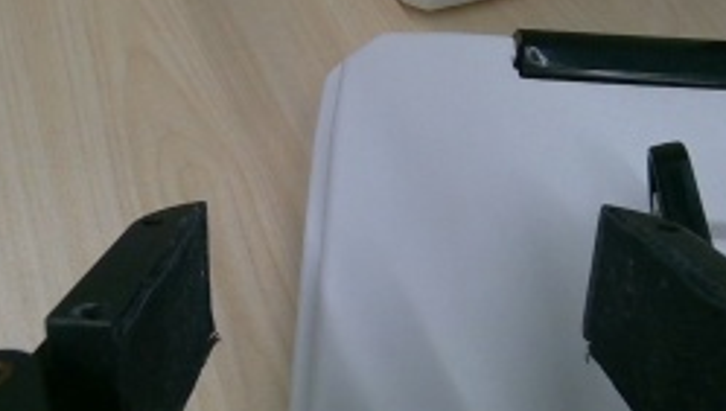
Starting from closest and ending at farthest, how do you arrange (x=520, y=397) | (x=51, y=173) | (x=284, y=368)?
1. (x=520, y=397)
2. (x=284, y=368)
3. (x=51, y=173)

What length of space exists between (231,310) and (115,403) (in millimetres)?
106

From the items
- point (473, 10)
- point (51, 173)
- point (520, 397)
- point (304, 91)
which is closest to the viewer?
point (520, 397)

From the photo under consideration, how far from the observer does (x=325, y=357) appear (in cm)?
14.5

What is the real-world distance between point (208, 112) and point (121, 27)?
1.97 inches

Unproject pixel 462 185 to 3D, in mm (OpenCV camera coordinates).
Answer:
(25, -5, 166)

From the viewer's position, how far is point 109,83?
20.9 centimetres

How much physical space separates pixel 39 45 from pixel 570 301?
190 millimetres

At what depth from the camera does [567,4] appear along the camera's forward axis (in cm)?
23.8

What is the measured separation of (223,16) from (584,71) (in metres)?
0.125

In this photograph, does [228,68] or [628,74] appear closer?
[628,74]

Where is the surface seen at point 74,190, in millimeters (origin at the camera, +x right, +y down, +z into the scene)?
(-88, -4, 190)

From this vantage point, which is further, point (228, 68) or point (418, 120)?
point (228, 68)

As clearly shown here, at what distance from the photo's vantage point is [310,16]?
0.228 metres

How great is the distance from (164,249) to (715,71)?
0.170 meters

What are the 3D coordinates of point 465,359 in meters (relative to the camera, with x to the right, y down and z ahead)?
(0.023, 0.035, 0.145)

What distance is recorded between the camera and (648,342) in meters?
0.088

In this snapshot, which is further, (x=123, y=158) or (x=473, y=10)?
(x=473, y=10)

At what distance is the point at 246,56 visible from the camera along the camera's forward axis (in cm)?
21.8

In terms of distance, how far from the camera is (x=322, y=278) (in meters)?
0.154

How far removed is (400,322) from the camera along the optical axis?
0.149m

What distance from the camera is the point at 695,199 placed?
107 millimetres

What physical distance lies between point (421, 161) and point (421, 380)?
57 mm
